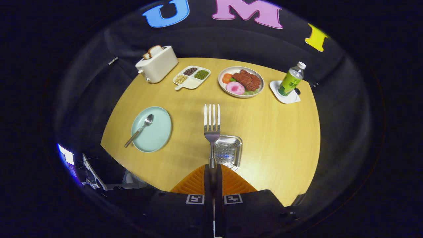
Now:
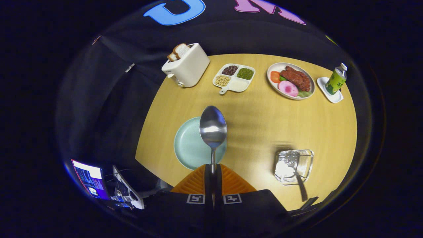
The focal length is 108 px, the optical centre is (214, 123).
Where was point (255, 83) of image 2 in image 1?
[207, 82]
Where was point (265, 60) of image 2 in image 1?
[225, 64]
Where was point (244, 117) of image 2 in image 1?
[190, 109]
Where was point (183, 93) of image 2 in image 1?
[148, 88]
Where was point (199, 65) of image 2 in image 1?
[166, 65]
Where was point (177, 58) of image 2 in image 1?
[150, 57]
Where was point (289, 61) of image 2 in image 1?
[248, 66]
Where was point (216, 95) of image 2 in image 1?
[173, 90]
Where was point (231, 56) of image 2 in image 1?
[196, 59]
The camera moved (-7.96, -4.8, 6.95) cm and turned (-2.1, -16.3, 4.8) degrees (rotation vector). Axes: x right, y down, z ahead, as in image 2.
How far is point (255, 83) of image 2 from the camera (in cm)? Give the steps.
Match in image 1: (207, 82)
Lens distortion: too large to triangulate
Depth by eye: about 37.3 cm
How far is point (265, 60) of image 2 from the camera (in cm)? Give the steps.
Match in image 1: (225, 64)
Lens distortion: too large to triangulate
Depth by eye: about 39.2 cm
